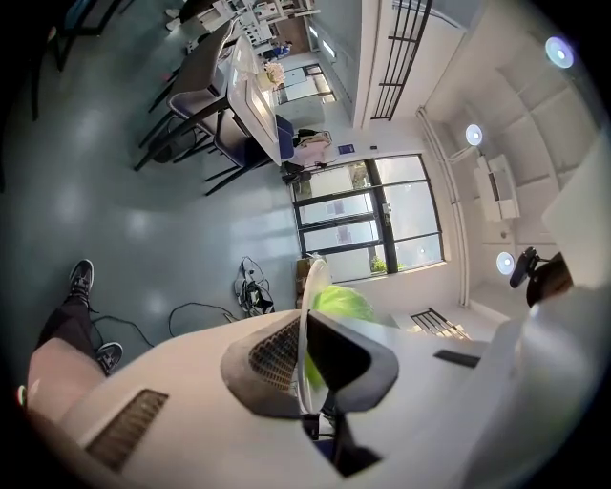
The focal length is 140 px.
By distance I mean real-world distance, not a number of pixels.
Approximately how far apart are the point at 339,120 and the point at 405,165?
2.545 meters

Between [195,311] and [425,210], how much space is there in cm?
555.7

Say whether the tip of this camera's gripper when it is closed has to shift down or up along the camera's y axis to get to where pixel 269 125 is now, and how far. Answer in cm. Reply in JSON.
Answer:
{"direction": "up", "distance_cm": 84.3}

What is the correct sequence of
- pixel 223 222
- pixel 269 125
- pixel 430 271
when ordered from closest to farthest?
pixel 269 125
pixel 223 222
pixel 430 271

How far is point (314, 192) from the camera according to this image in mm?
4230

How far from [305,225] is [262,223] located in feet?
7.337

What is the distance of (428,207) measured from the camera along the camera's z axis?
3644 mm

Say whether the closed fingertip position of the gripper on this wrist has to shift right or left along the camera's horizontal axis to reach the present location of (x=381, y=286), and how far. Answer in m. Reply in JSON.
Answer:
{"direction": "right", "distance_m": 2.163}

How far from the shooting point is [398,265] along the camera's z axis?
3.869 meters

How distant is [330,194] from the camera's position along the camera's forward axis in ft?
13.682

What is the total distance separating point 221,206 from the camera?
4.417 feet

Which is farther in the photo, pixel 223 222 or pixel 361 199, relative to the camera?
pixel 361 199

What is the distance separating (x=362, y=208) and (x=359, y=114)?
2.780 m

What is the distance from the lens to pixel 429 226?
365.9 centimetres

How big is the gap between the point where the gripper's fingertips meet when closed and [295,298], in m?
3.290

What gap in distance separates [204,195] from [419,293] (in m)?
5.267

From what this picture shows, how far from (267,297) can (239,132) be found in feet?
6.139

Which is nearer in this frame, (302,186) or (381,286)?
(381,286)

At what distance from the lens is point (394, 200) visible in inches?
150.78

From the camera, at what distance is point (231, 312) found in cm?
121.5

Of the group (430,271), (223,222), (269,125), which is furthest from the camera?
(430,271)

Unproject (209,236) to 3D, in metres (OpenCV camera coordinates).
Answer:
(-0.835, -0.052, 1.150)

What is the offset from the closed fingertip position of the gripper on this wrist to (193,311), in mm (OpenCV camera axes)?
(-798, 445, 717)

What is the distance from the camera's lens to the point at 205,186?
1144mm

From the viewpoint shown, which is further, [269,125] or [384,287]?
[384,287]

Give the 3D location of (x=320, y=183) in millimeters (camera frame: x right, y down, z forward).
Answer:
(494, -1771, 4182)

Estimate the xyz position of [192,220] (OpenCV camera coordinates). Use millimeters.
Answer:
(-886, -176, 977)
